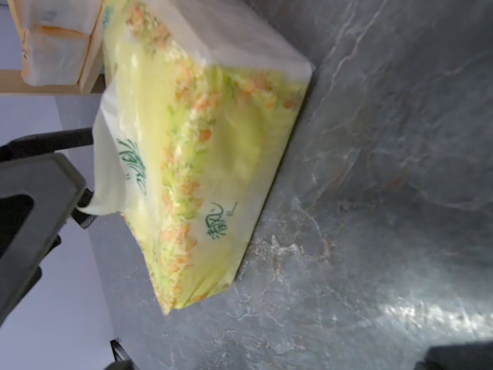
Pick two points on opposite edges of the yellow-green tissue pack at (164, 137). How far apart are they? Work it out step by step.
Physical size ≈ 7.9 cm
Endpoints: (97, 116), (275, 173)
Apparent size = √((275 − 97)² + (173 − 116)²) = 187 px
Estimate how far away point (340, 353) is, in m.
0.123
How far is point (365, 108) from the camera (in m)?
0.094
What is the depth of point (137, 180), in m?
0.131
